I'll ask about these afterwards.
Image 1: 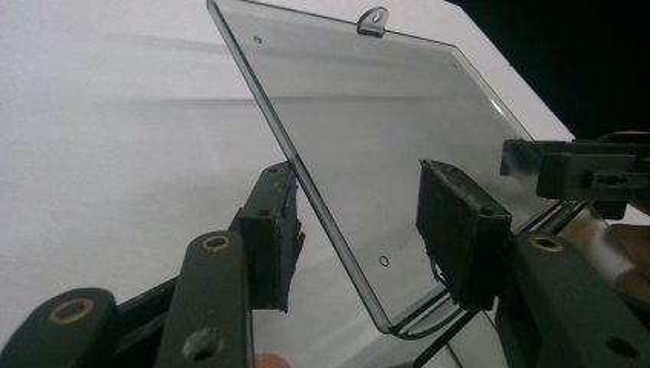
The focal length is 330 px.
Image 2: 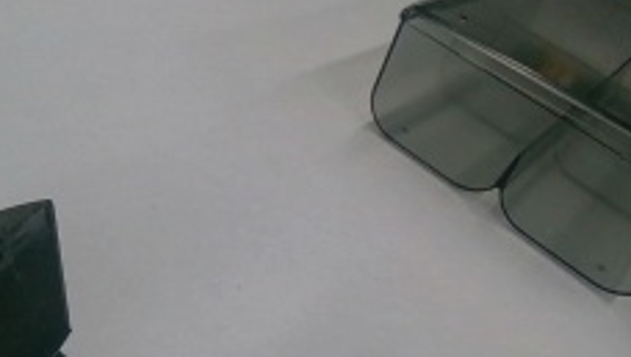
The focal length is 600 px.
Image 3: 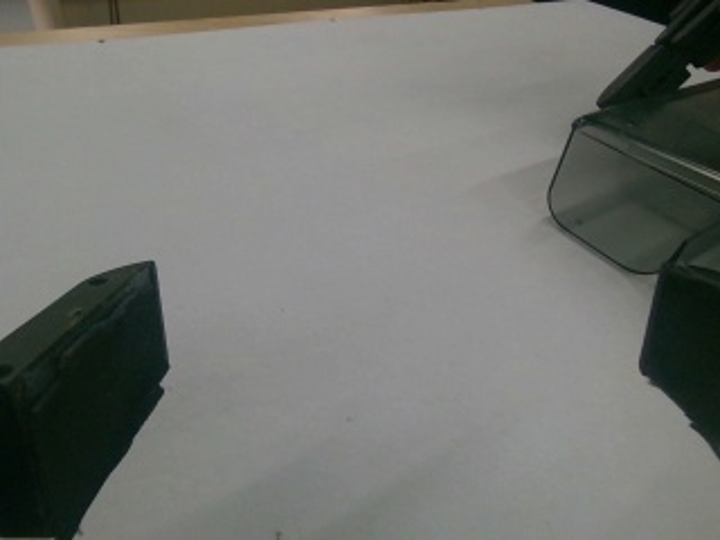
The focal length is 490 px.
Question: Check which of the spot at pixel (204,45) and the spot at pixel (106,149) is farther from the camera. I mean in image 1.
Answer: the spot at pixel (204,45)

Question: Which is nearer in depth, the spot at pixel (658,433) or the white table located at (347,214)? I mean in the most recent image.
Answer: the spot at pixel (658,433)

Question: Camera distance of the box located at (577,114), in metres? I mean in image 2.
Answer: 0.195 m

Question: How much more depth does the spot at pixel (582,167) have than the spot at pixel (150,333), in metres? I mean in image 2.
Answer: 0.058 m

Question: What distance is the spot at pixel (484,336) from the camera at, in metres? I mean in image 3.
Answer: 0.173 m

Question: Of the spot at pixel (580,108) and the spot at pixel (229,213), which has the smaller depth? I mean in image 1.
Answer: the spot at pixel (229,213)

